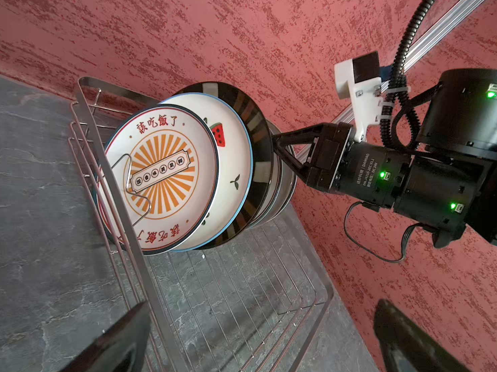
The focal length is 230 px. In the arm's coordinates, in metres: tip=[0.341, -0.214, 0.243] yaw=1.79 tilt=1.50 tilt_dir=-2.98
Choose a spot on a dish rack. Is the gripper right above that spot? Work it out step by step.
Dish rack: at (236, 300)
Where the gripper would land: below the picture
Offset right in the picture ≈ 0.158 m
Offset up in the picture ≈ 0.182 m
Picture right, in the arm's axes = (cos(yaw), sin(yaw)) = (cos(1.79), sin(1.79)) = (-0.217, 0.976)
Picture up, in the arm's axes = (-sin(yaw), cos(yaw)) = (-0.976, -0.217)
Move = offset right · picture right + offset up · picture up = 0.158 · (-0.217, 0.976) + 0.182 · (-0.976, -0.217) = (-0.212, 0.115) m
New position = tip + move = (0.341, -0.214) + (-0.212, 0.115) = (0.129, -0.099) m
Length of the move = √((-0.212)² + 0.115²) = 0.241 m
Lined up (within 0.02 m)? 0.241 ≥ 0.02, so no
